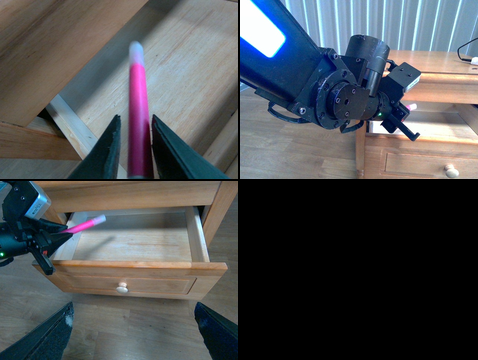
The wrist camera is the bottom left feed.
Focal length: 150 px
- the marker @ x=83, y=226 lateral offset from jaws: left: 8.3 cm
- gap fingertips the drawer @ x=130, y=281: 21.0 cm
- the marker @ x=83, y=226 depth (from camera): 30.8 cm
